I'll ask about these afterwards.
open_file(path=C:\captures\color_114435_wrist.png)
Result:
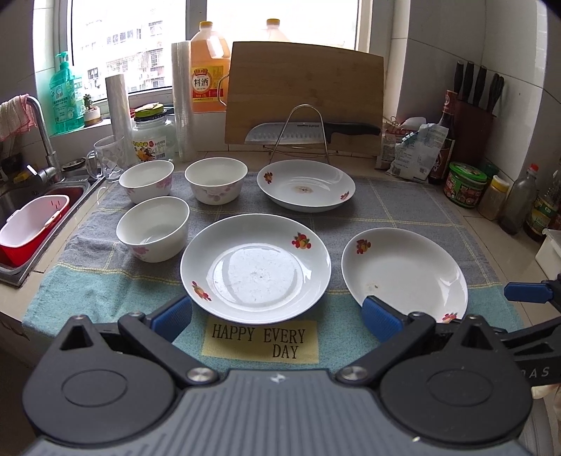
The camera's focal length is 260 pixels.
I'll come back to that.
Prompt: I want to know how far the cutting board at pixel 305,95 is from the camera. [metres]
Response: 0.502

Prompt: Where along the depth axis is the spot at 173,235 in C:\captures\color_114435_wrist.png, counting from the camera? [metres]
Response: 0.294

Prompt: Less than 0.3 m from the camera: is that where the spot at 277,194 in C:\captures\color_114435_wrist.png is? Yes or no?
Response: No

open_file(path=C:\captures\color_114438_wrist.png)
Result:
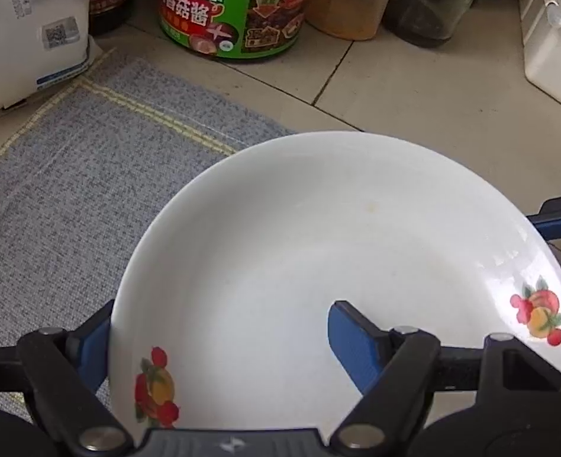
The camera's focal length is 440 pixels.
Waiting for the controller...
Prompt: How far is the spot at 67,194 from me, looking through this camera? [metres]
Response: 0.182

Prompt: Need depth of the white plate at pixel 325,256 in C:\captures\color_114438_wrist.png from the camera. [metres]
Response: 0.166

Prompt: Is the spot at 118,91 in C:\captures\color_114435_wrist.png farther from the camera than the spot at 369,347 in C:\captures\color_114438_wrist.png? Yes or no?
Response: Yes

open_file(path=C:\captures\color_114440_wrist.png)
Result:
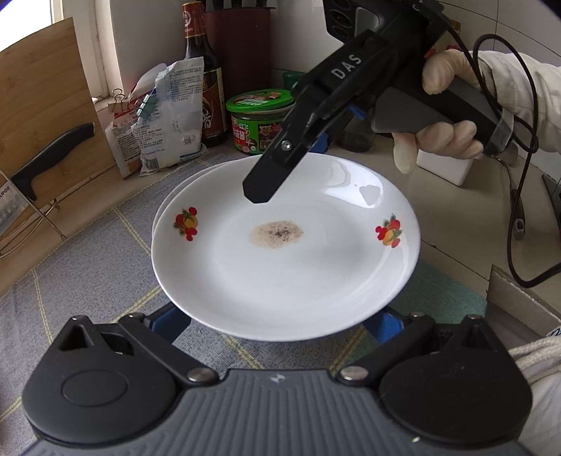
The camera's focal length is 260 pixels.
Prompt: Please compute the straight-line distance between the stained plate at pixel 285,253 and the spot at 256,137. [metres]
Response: 0.232

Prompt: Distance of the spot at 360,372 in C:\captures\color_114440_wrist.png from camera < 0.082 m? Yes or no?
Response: Yes

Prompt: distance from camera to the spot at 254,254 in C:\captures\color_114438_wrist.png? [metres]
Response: 0.156

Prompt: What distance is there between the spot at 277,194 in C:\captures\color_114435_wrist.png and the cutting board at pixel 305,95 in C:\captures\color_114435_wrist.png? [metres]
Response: 0.236

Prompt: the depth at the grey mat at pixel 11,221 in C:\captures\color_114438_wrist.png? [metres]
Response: 0.169

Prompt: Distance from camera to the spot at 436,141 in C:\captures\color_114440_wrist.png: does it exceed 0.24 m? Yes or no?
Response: No

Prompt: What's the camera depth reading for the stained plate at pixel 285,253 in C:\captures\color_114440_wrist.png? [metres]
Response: 0.176

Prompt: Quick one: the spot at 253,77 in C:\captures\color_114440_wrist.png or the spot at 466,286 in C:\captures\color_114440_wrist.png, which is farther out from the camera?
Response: spot at 253,77 in C:\captures\color_114440_wrist.png

